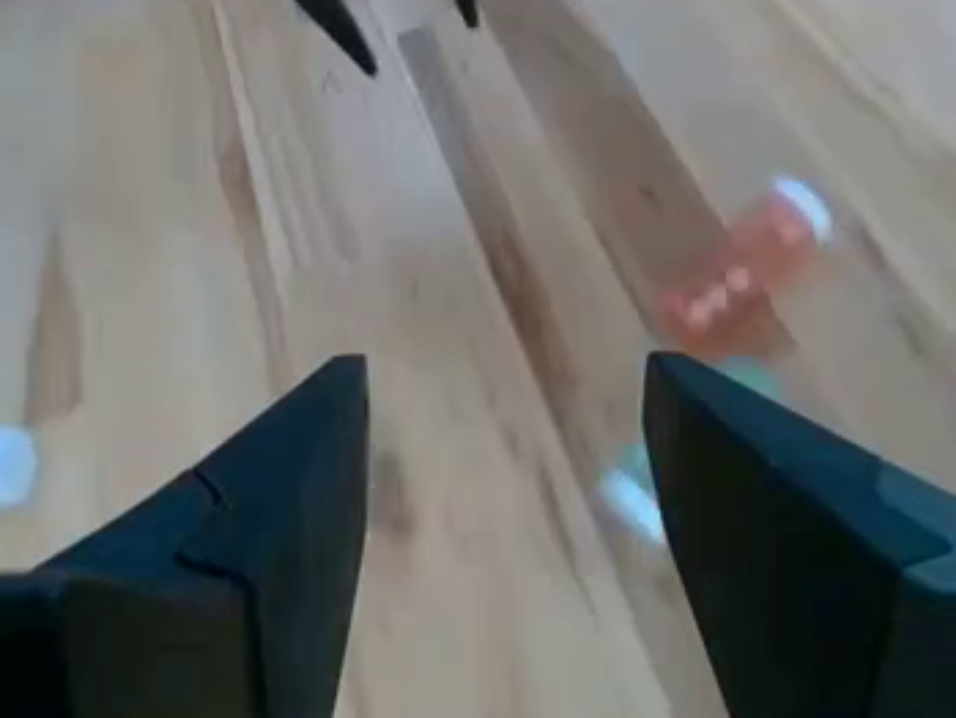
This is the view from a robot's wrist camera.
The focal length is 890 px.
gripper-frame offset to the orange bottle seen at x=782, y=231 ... right 4.5 in, down 2.2 in, forward 8.2 in
